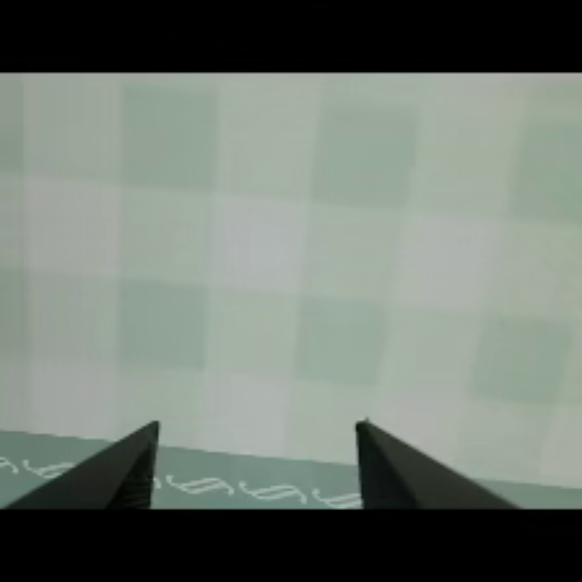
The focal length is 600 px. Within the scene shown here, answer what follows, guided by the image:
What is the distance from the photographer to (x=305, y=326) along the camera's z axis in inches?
10.47

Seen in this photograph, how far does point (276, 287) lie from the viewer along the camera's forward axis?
0.857 feet

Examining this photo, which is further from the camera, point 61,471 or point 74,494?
point 61,471

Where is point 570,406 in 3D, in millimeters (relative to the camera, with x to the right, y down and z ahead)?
(144, 38, 272)

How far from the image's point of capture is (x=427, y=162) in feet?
0.801

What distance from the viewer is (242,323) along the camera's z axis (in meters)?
0.267

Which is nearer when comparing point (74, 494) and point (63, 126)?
point (74, 494)

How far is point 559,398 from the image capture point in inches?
10.66

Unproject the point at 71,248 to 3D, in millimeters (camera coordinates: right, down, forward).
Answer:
(-79, -33, 260)

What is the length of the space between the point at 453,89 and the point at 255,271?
10.7 cm

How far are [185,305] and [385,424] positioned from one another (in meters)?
0.108

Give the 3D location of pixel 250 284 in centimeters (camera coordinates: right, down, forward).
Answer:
(-0.1, -1.7, 26.2)

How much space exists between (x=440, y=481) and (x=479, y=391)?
13.9 centimetres

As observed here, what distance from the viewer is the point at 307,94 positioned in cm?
23.8

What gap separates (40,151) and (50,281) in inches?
2.19

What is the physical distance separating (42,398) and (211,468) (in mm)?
87

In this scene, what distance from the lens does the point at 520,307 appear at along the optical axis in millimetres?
259

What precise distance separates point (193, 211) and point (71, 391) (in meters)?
0.104

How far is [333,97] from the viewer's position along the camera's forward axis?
9.37 inches

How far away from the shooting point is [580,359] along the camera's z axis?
0.265 metres
